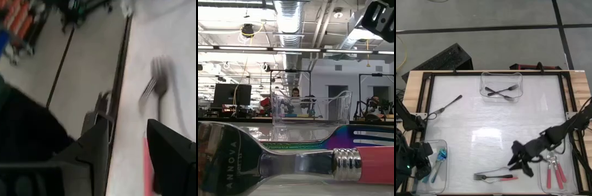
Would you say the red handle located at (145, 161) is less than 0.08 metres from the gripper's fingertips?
No

